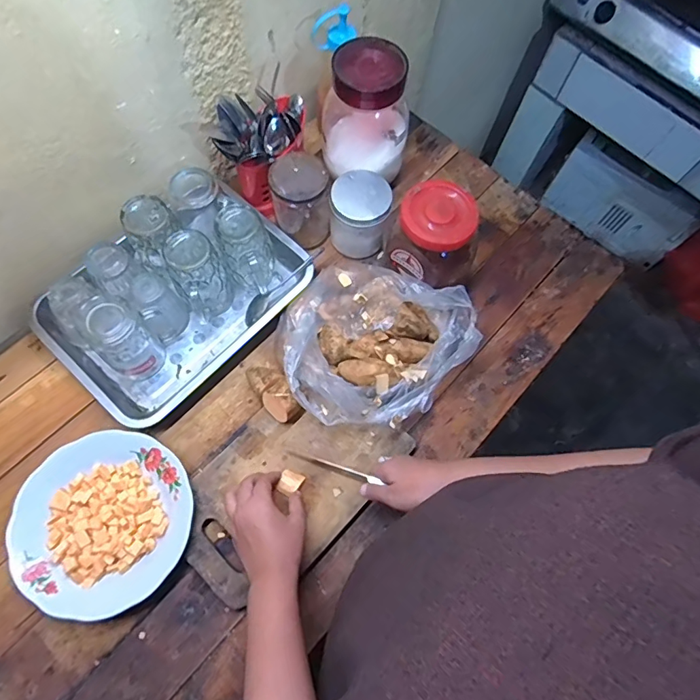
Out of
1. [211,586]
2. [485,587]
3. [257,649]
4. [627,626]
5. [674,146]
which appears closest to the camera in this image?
[627,626]

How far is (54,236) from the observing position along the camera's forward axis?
0.65 meters

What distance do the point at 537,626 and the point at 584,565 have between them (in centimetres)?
3.8

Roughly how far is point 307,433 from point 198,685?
31.1cm

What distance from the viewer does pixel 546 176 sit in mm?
1633

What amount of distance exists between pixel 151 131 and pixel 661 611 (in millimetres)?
721

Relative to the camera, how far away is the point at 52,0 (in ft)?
1.50

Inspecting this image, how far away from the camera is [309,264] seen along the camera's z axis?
70.0 cm

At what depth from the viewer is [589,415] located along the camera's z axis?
1.48 m

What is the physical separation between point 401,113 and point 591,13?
84.1 cm

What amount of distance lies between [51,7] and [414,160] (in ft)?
1.79

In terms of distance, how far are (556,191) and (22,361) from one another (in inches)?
64.94

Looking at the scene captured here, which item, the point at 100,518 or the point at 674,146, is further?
the point at 674,146

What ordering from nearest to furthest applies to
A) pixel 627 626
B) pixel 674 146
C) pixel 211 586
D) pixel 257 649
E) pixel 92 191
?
1. pixel 627 626
2. pixel 257 649
3. pixel 211 586
4. pixel 92 191
5. pixel 674 146

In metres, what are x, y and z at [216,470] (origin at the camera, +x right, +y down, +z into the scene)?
(-0.174, 0.157, 0.617)

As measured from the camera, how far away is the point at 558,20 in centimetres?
123.8

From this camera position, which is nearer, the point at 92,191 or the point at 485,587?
the point at 485,587

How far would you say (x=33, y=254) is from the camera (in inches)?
25.52

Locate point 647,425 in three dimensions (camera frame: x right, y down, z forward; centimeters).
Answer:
(92.0, 23.2, 146.3)

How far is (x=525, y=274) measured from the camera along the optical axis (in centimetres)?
75.8

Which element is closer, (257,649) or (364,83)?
(257,649)

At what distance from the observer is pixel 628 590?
0.21 m

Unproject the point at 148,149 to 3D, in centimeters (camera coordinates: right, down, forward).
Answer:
(-27.9, -27.8, 65.4)
